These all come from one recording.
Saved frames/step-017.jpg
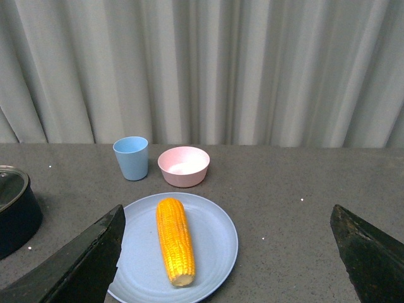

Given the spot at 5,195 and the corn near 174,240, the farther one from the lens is the spot at 5,195.
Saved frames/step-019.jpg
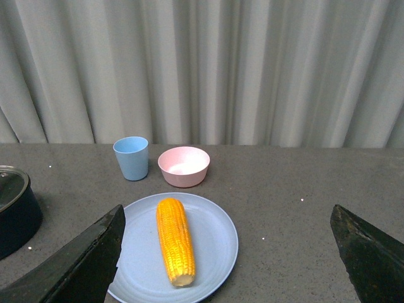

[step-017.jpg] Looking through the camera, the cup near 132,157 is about 54 centimeters away.
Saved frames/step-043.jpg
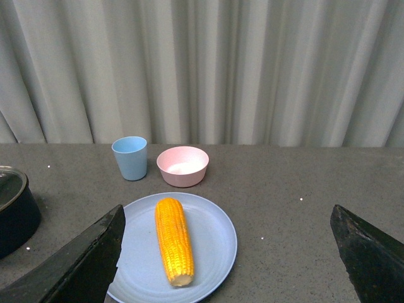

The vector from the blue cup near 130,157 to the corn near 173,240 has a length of 23 centimeters.
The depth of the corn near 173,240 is 38 centimeters.
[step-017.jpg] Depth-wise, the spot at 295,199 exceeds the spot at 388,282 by 45 centimeters.
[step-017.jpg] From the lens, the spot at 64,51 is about 61 centimeters away.
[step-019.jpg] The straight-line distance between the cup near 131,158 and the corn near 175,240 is 23 centimeters.
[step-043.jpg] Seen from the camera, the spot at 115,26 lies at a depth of 57 centimeters.
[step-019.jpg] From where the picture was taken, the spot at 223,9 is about 57 centimeters away.
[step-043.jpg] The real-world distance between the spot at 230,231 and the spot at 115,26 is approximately 51 centimeters.
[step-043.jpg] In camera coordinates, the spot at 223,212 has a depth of 44 centimeters.
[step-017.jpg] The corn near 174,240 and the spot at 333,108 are 56 centimeters apart.
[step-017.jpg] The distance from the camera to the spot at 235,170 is 62 centimeters.
